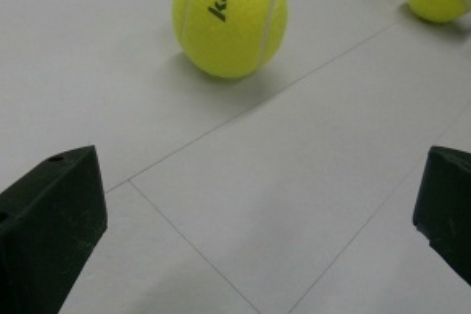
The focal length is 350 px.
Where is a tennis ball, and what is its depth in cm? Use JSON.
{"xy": [229, 31], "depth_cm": 17.6}
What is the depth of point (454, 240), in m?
0.081
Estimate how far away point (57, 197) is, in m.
0.073
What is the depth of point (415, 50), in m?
0.285
